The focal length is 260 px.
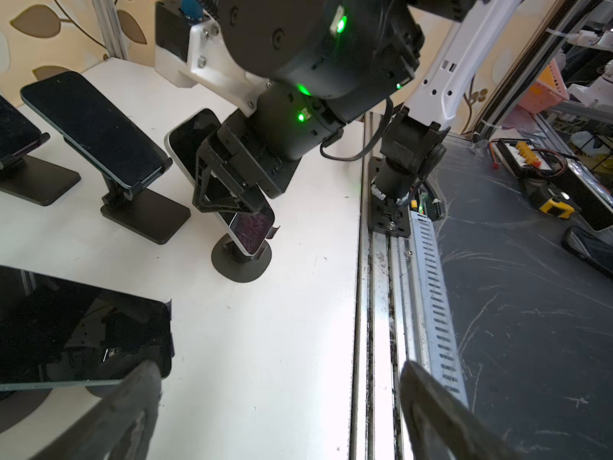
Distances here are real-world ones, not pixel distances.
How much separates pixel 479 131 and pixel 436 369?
60.5cm

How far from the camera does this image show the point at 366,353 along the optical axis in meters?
0.324

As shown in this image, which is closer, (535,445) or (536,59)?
(535,445)

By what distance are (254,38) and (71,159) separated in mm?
494

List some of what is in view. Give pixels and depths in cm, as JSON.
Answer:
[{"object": "silver-edged phone", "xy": [186, 139], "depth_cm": 23.2}]

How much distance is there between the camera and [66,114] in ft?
0.868

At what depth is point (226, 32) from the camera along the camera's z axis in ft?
0.359

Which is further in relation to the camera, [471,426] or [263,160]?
[263,160]

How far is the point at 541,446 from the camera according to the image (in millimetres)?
303

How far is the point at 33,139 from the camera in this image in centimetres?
32.3

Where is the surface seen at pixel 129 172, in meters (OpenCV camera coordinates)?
(-0.214, -0.064, 0.289)

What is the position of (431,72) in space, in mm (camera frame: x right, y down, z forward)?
(163, -194, 354)

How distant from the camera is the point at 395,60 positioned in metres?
0.148

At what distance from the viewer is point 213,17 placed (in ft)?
0.559

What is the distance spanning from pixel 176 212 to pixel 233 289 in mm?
152

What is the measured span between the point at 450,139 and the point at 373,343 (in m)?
0.585

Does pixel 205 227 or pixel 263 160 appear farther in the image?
pixel 205 227

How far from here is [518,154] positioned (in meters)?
0.651
